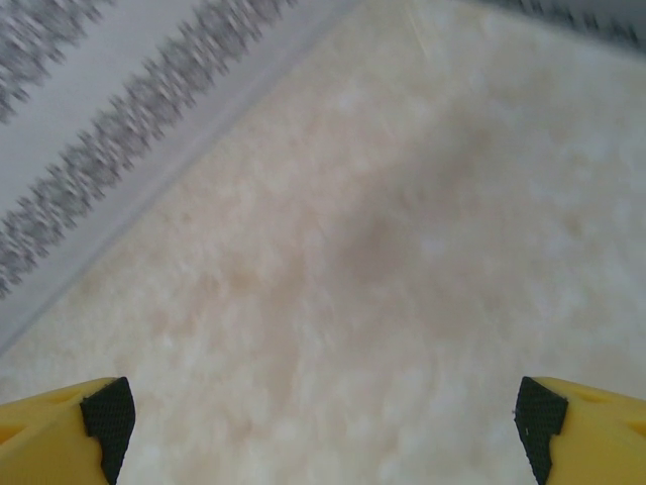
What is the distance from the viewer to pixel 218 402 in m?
0.329

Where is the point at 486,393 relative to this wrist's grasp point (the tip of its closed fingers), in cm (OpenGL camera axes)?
(9.4, -5.0, -13.6)

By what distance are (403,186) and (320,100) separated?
0.166 metres

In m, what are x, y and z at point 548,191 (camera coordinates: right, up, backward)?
(0.149, 0.036, -0.260)

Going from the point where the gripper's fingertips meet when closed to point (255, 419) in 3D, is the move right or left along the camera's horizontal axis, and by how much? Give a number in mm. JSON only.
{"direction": "left", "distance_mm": 52}

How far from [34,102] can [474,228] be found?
480 mm

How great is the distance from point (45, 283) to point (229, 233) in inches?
13.97

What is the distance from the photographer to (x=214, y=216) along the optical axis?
44.1 centimetres

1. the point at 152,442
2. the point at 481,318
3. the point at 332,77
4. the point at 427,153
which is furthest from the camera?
the point at 332,77

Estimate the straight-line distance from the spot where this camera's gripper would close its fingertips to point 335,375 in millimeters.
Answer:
200

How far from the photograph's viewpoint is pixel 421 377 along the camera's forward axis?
0.253 m

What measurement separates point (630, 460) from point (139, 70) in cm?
53.9

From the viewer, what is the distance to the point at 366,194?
0.340 metres

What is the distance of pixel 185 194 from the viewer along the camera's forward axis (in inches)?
19.36

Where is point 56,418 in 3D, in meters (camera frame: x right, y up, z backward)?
(-0.048, -0.031, -0.070)

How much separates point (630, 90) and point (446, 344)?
0.206 m

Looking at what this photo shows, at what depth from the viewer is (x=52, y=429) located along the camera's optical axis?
2.68 inches

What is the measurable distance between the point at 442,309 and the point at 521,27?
0.818 feet

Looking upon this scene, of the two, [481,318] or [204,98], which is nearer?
[481,318]

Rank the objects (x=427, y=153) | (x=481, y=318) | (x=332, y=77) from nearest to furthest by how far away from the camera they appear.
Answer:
(x=481, y=318) → (x=427, y=153) → (x=332, y=77)

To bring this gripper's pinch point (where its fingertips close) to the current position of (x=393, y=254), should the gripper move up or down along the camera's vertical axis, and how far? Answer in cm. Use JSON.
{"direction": "up", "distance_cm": 3.0}

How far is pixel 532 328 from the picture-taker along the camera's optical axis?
0.759 ft

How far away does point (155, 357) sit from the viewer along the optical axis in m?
0.394

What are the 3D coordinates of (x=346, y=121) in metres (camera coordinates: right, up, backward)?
(0.023, 0.124, -0.392)

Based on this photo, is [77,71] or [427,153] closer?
[427,153]

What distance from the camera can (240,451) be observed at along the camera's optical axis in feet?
0.981

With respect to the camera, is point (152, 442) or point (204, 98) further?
point (204, 98)
